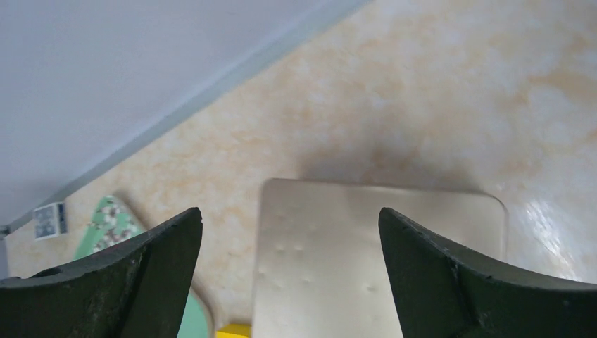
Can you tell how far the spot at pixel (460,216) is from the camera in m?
Somewhere near 0.214m.
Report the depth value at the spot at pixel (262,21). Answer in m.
Its depth is about 0.344m.
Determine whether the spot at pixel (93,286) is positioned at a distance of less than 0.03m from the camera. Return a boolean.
false
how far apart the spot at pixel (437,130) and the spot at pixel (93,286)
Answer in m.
Somewhere around 0.289m.
